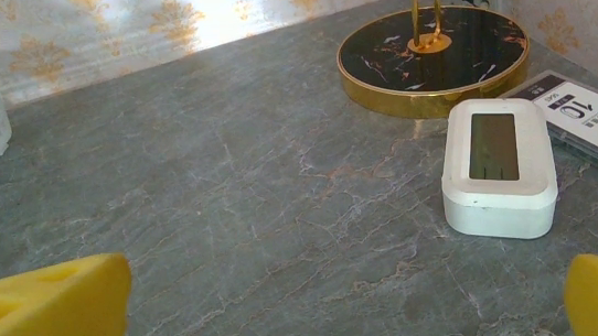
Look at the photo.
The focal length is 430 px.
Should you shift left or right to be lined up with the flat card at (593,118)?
right
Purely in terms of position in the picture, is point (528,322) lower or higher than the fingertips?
lower
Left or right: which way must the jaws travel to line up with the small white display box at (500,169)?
right
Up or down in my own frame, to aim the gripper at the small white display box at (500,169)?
down
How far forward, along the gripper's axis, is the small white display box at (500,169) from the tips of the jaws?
0.118 m
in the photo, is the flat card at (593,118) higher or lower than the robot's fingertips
higher
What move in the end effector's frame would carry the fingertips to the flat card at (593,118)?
0.148 m right, 0.043 m down, 0.164 m forward
